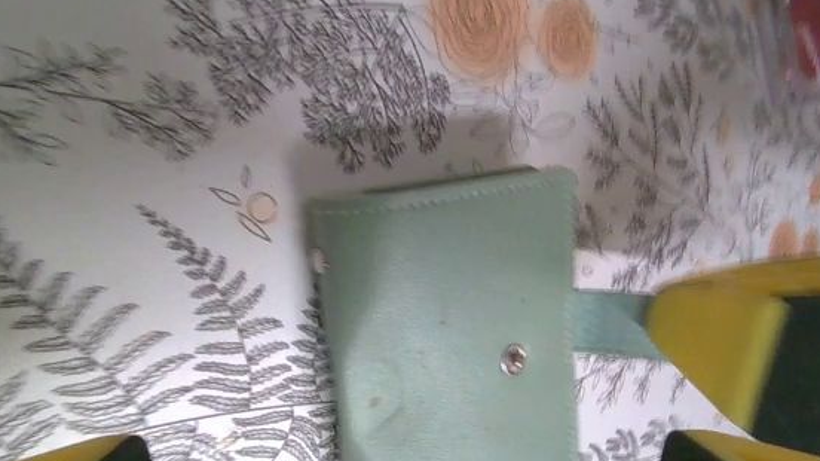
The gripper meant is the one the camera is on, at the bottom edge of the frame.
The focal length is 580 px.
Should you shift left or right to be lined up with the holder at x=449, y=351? right
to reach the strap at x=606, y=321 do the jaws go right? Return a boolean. true
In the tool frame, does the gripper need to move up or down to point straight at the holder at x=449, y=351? down
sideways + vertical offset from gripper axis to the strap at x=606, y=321 2.6 in right, 1.1 in down
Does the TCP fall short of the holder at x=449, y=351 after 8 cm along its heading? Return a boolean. false
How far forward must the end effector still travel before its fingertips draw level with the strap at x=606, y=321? around 3.3 in
